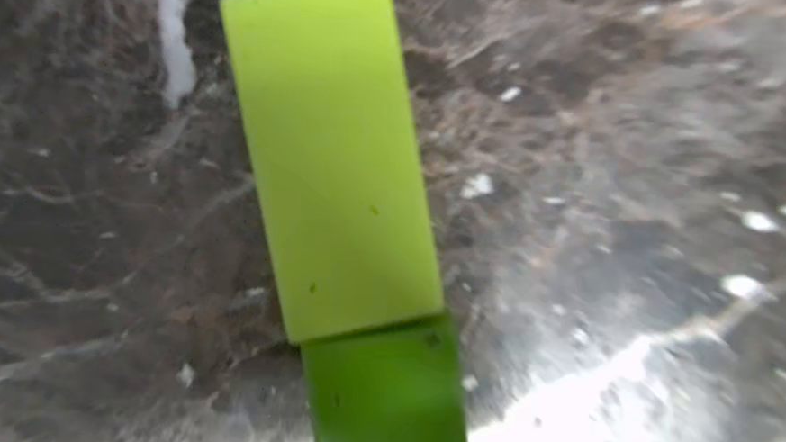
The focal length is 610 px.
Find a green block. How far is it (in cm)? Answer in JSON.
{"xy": [311, 30], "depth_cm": 10.6}
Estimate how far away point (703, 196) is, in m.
0.13
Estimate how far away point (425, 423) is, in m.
0.12
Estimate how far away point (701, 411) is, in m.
0.13
